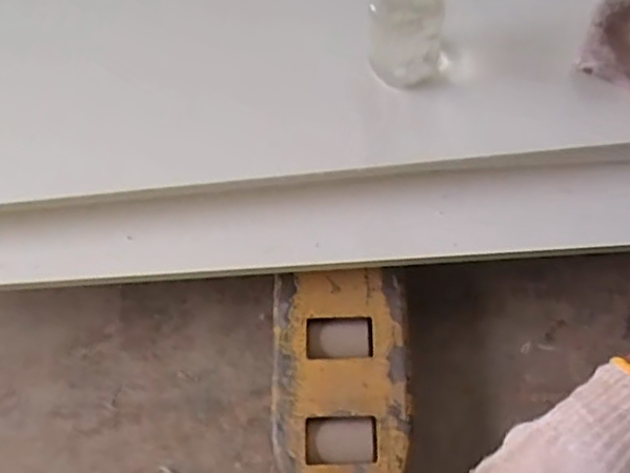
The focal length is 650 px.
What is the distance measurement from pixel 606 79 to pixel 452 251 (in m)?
0.26

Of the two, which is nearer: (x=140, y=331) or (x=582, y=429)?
(x=582, y=429)

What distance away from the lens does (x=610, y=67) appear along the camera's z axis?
2.242 feet

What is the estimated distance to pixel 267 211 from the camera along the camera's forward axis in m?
0.71

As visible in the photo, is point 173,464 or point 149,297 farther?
point 149,297

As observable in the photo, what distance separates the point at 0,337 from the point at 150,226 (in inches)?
11.22

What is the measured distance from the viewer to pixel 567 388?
747mm

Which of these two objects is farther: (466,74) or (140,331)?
(140,331)

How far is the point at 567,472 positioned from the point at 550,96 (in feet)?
1.71

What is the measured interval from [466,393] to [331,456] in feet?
0.60

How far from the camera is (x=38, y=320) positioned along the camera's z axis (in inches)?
33.39

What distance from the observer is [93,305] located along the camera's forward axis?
85.3 cm

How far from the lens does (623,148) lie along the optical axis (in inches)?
27.20

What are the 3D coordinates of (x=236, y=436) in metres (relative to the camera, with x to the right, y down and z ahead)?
(-0.090, 0.230, 0.774)

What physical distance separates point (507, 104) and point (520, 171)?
8.9 cm

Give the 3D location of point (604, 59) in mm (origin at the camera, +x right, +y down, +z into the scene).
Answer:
(320, -196, 685)

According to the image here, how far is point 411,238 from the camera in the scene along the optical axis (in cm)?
69.5

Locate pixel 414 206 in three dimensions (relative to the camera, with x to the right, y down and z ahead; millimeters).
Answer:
(109, -33, 696)

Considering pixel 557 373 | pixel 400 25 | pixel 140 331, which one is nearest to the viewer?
pixel 400 25

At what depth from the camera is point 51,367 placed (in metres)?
0.83

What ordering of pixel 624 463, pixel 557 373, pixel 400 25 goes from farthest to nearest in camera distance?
1. pixel 557 373
2. pixel 400 25
3. pixel 624 463

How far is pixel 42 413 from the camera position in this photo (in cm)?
80.8

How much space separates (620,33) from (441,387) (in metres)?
0.47
